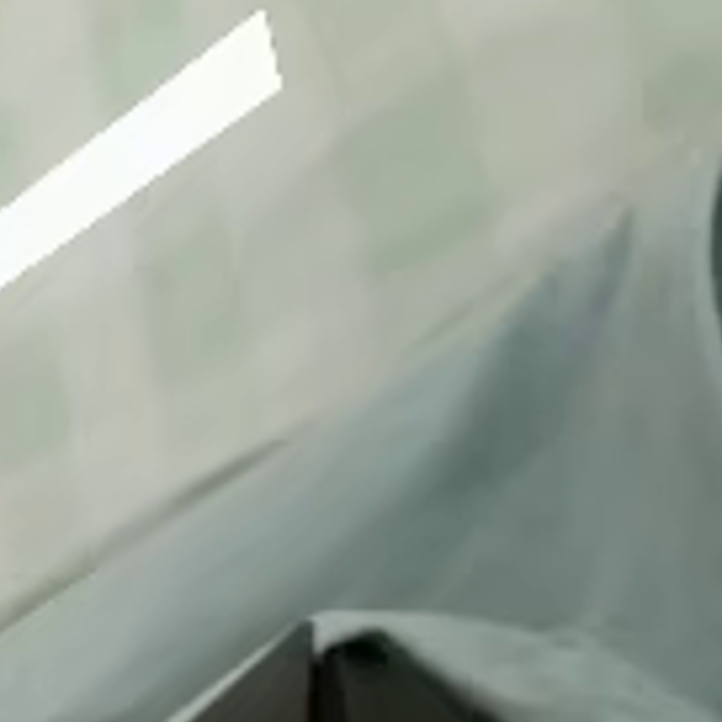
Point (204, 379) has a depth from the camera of 32.9 cm.
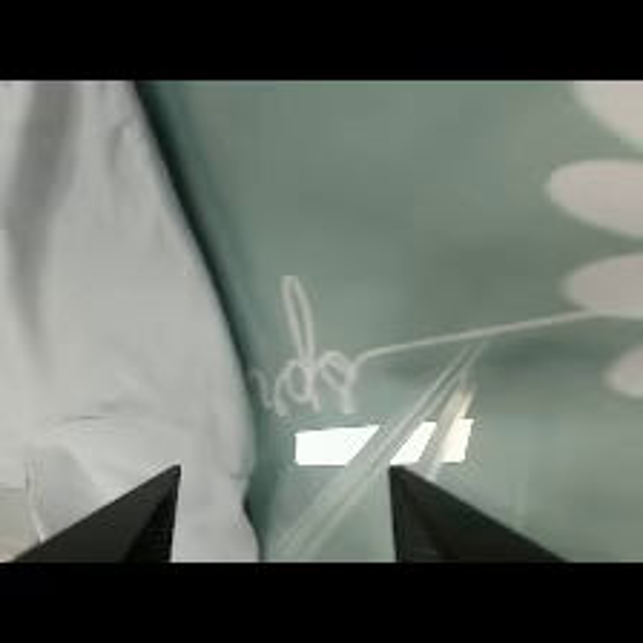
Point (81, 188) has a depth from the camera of 24.3 cm.
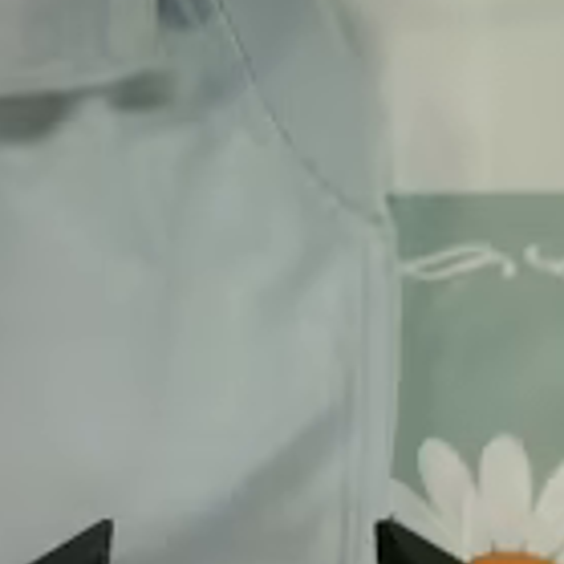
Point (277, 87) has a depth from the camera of 24.5 cm.
